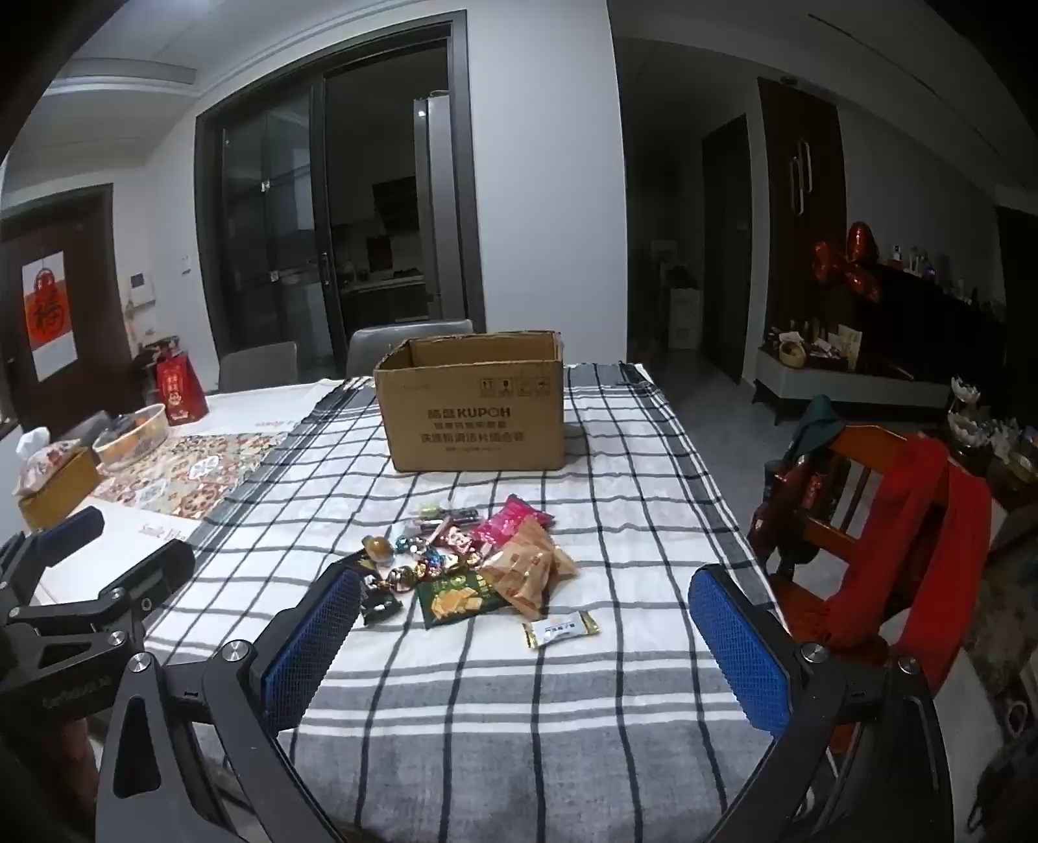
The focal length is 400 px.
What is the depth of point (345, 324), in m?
1.775
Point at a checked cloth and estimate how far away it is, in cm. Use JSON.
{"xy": [459, 733], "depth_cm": 22.6}
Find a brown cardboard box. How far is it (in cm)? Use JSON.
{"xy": [473, 402], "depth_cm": 47.3}
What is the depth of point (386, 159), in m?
2.879
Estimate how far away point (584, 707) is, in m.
0.240
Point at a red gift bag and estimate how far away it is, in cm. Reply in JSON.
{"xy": [185, 399], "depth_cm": 78.4}
